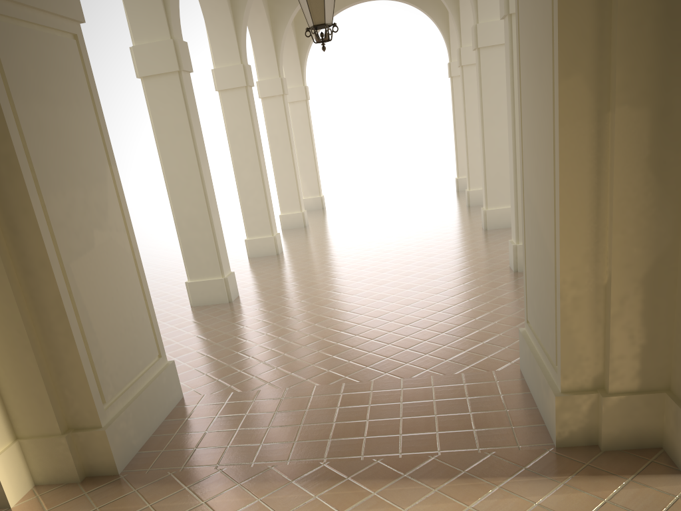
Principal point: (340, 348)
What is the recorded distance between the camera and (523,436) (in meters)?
4.53

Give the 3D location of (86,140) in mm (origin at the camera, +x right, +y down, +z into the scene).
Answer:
(-2145, -1751, 4910)

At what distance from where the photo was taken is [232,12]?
1171 cm

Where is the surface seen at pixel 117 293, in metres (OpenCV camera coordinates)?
(-1.99, -0.49, 5.19)

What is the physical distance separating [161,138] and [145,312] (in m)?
4.45

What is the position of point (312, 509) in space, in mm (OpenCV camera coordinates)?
(-191, 1112, 4029)

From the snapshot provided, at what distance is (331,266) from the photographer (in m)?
11.3

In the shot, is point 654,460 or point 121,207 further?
point 121,207

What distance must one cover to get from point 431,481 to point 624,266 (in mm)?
1930

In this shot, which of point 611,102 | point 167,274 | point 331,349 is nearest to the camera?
point 611,102

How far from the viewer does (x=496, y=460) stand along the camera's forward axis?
427 centimetres

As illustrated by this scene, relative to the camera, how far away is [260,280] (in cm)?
1106

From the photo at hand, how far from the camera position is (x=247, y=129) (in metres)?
12.4

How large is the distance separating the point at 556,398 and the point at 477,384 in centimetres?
136

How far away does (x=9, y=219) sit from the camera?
420 centimetres

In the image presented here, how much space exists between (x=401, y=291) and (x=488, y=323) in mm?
2129

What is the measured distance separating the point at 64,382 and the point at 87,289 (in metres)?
0.77

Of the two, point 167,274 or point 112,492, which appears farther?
point 167,274

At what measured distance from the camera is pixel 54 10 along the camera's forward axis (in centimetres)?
457

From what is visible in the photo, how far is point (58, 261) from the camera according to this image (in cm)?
444

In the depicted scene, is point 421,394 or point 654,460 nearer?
point 654,460

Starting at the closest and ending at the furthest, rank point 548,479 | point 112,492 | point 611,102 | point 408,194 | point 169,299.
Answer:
1. point 611,102
2. point 548,479
3. point 112,492
4. point 169,299
5. point 408,194

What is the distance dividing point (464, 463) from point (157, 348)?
10.9 feet
